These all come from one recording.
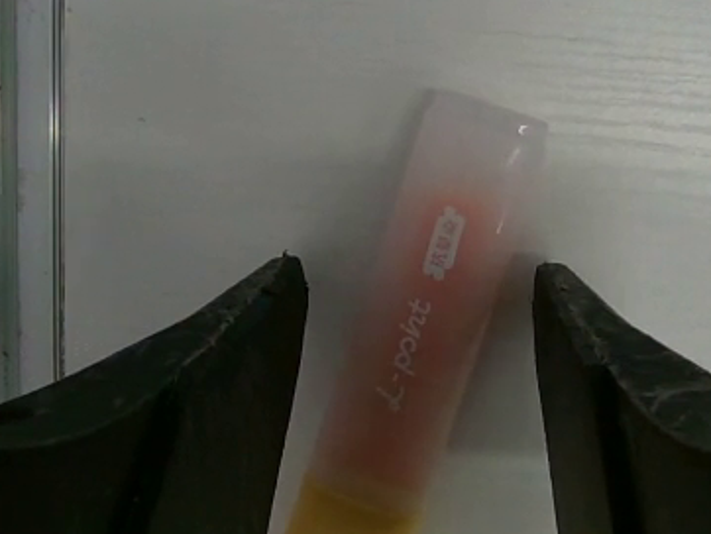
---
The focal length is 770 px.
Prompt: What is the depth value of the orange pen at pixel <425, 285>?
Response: Around 14.5 cm

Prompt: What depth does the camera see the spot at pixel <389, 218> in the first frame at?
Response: Around 14.6 cm

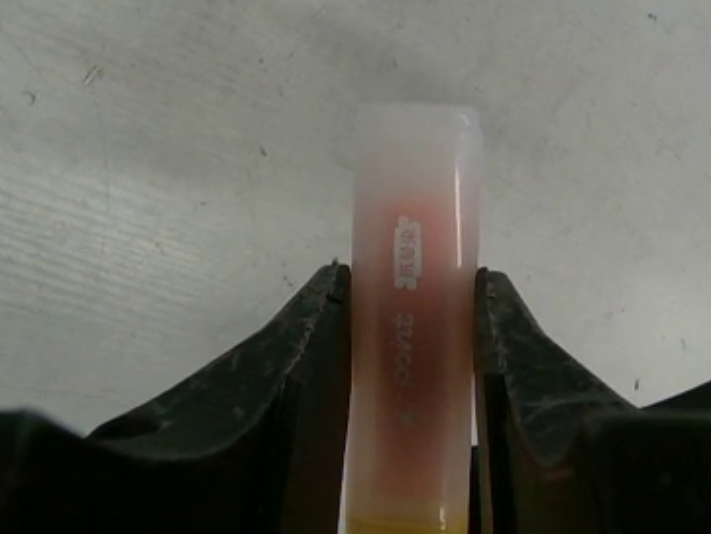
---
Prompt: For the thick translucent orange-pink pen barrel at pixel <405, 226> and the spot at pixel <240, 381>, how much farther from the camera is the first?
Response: Around 4.9 cm

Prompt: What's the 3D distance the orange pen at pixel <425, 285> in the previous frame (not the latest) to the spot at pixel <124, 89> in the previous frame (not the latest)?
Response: Around 7.0 cm

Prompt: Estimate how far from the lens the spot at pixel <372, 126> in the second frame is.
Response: Around 14.3 cm

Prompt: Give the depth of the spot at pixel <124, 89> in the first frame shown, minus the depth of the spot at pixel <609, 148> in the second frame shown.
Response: -23.8 cm

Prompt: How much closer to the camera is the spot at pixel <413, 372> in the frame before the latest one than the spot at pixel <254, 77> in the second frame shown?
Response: 13.3 cm

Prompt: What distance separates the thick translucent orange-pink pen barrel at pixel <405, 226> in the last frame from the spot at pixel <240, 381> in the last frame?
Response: Around 5.7 cm

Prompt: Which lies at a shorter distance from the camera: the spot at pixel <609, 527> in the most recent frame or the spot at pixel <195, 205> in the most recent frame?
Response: The spot at pixel <609, 527> in the most recent frame

